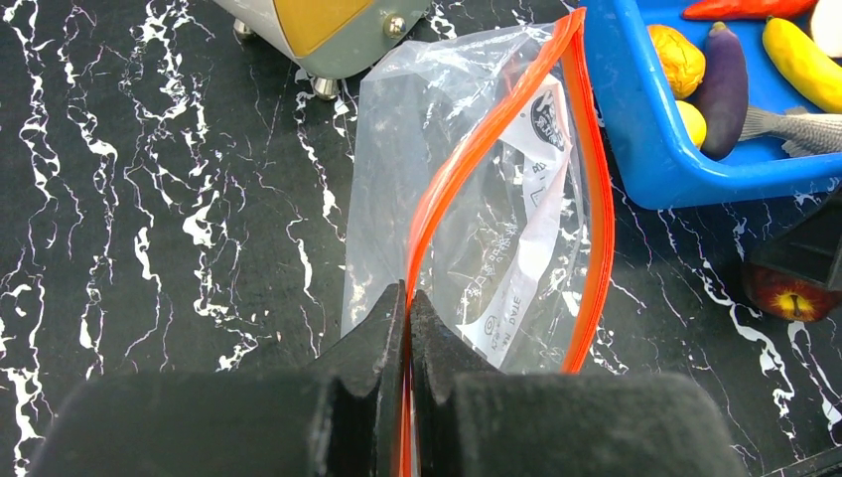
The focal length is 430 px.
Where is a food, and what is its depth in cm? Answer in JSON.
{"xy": [679, 55], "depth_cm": 40.5}
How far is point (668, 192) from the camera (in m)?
0.364
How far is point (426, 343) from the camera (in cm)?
9.4
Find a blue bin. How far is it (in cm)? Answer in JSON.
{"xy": [670, 176], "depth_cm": 34.2}
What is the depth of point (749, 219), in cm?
42.6
